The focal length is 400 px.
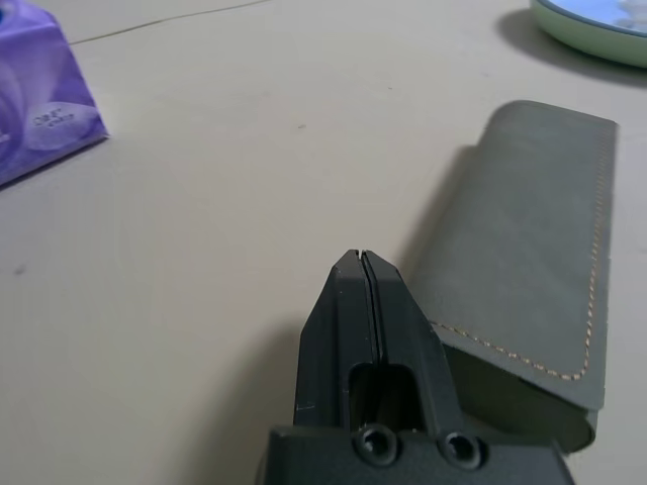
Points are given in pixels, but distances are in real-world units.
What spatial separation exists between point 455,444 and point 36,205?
0.666 ft

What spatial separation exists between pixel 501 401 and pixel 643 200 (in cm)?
15.4

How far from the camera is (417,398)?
73 mm

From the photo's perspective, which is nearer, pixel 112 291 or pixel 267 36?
pixel 112 291

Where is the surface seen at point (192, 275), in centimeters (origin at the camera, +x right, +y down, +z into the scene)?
(-5.2, 1.2, 15.8)

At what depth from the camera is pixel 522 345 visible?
0.344 ft

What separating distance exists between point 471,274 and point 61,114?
20.2cm

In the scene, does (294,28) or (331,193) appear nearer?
(331,193)

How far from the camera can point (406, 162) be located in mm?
209

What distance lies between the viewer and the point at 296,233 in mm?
174

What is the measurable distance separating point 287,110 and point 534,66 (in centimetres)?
19.4

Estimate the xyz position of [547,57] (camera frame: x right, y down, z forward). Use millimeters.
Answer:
(175, -147, 306)

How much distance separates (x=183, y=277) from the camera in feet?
0.517

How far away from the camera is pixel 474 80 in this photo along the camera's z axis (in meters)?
0.277

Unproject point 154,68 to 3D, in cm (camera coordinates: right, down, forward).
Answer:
(-11.9, -12.6, 28.0)

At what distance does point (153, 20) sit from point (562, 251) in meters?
0.366

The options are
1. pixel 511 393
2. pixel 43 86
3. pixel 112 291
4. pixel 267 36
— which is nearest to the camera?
pixel 511 393

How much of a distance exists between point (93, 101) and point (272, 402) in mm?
180

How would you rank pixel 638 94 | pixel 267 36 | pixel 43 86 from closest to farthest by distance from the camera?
pixel 43 86 < pixel 638 94 < pixel 267 36

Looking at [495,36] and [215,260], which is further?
[495,36]

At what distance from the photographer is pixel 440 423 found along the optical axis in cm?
6.7

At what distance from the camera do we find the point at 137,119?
9.24 inches

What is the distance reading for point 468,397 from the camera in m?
0.108
